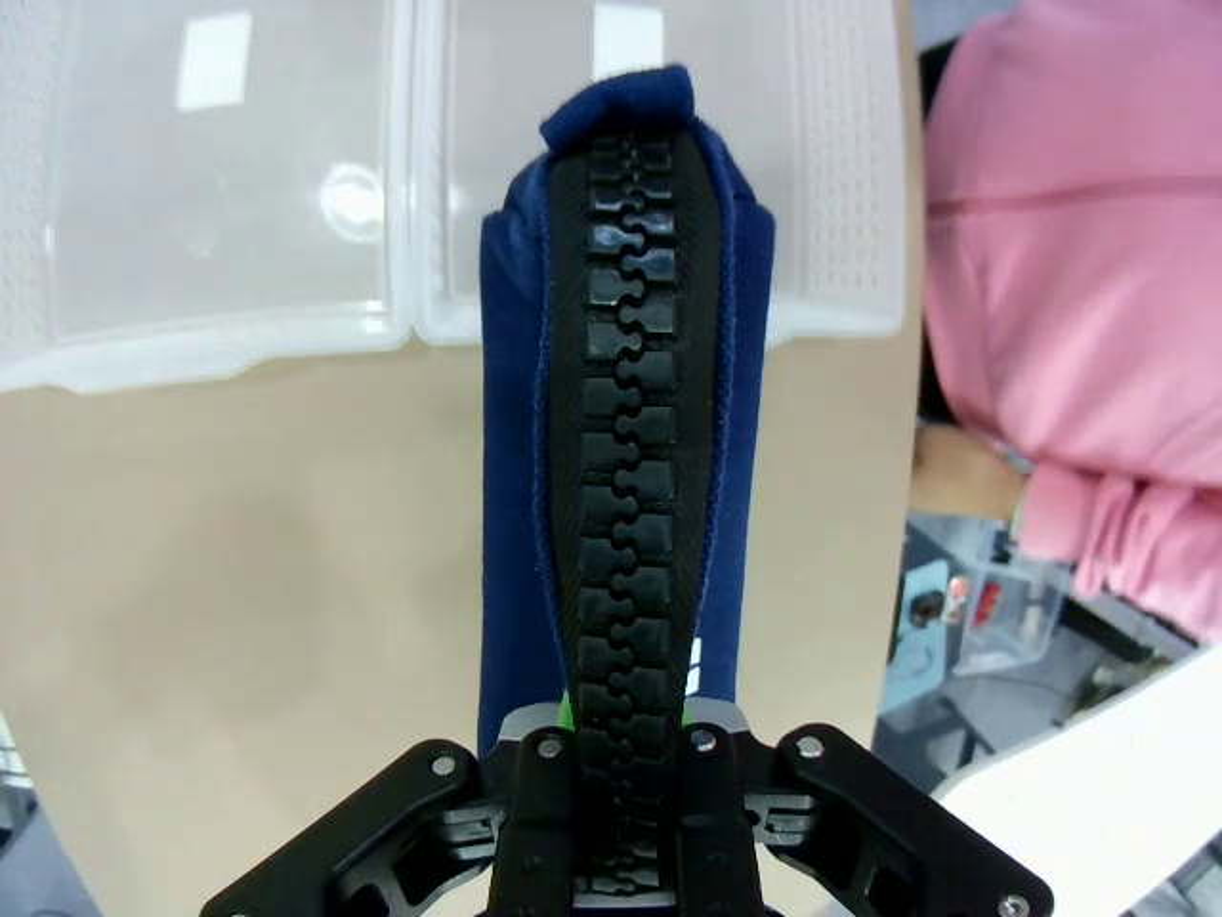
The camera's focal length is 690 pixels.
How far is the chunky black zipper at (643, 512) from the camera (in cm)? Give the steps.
Real size ~ 2.1 cm
Edges: (551, 512), (706, 513)
Size in pixels = sqrt((706 - 551)**2 + (513 - 512)**2) = 155 px
Distance from the camera = focal length * real size / size in pixels = 690 * 2.1 / 155 = 9.3 cm
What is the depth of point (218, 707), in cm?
33.8
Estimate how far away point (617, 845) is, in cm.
9.6
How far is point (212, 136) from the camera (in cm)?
26.8
